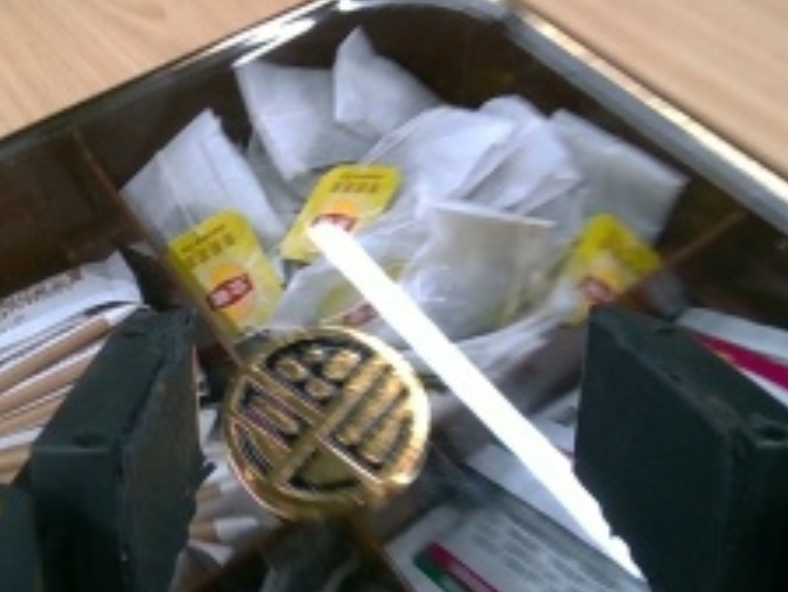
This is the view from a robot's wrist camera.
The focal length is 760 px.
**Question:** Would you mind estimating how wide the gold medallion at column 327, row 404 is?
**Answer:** 3.2cm.

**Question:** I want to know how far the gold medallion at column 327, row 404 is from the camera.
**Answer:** 12.4cm.

